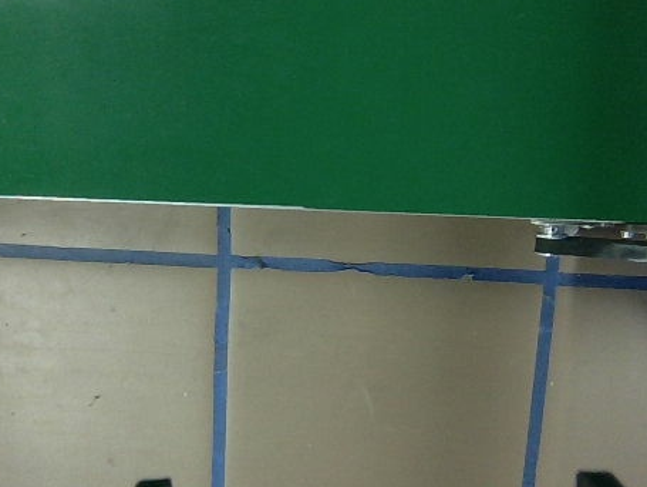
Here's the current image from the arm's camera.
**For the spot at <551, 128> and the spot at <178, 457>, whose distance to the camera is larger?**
The spot at <178, 457> is deeper.

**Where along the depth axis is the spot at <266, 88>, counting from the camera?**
395 mm or so.

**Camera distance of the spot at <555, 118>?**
Approximately 393 mm.

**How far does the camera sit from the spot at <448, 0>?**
Roughly 384 mm from the viewpoint.

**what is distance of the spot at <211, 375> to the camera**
Depth: 497 mm.

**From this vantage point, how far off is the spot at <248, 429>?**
503 mm, roughly.

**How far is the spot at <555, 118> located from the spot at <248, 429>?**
About 311 mm.

